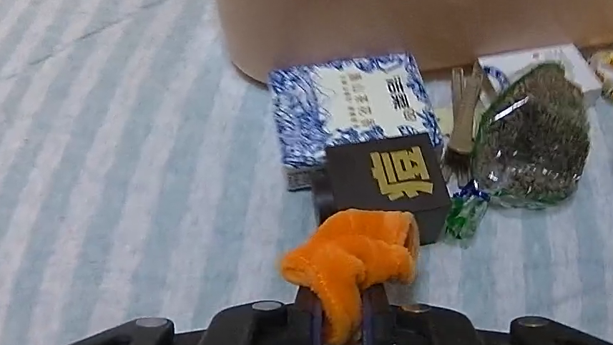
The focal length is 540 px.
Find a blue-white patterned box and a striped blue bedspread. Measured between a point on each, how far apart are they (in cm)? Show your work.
Blue-white patterned box: pixel (355, 98), depth: about 21.3 cm
Striped blue bedspread: pixel (21, 149), depth: about 20.8 cm
Gap across the image: about 15.0 cm
Depth gap = 21.3 - 20.8 = 0.5 cm
Straight-line distance = sqrt(gap across the image^2 + depth gap^2) = sqrt(15.0^2 + 0.5^2) = 15.0 cm
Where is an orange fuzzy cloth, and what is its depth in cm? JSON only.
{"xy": [360, 250], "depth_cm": 13.5}
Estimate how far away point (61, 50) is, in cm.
24.4
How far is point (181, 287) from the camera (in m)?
0.18
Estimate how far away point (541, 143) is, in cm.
20.6
